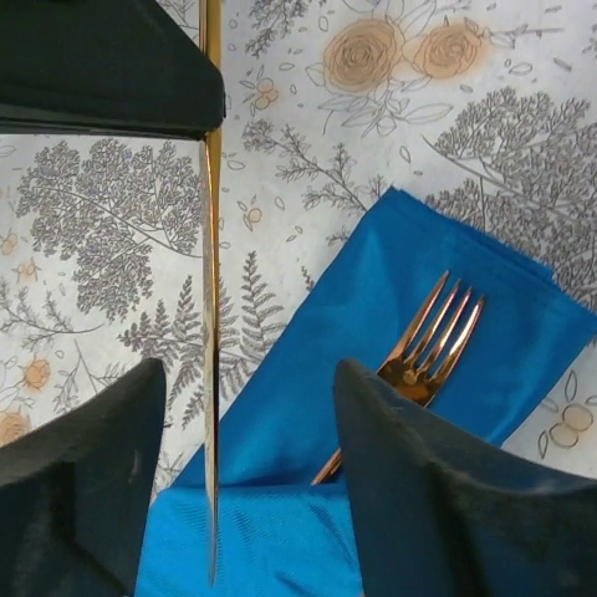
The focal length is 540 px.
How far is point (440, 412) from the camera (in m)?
0.200
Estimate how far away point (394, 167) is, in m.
0.241
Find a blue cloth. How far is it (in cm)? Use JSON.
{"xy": [287, 546], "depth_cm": 20.7}
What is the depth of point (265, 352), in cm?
25.2
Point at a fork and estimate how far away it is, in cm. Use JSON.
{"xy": [416, 372], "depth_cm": 20.6}
